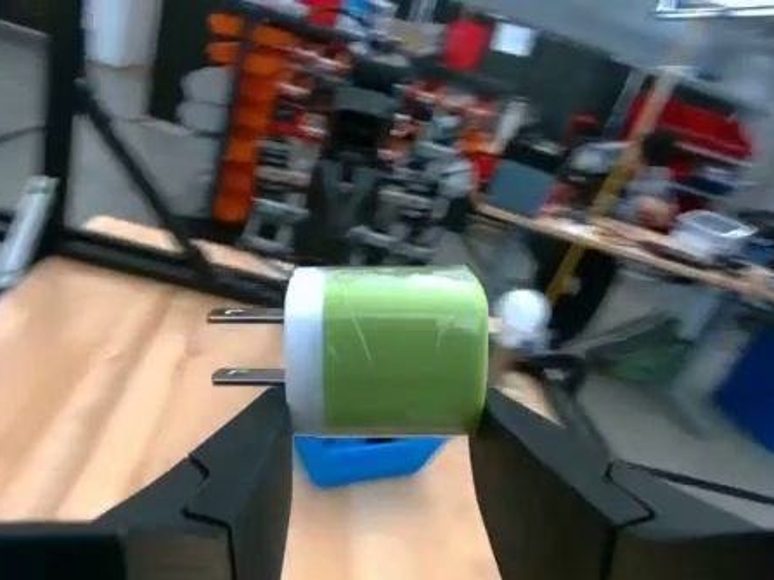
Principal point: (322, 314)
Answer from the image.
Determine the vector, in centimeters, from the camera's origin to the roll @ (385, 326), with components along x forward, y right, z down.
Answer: (9.4, 1.0, 0.2)
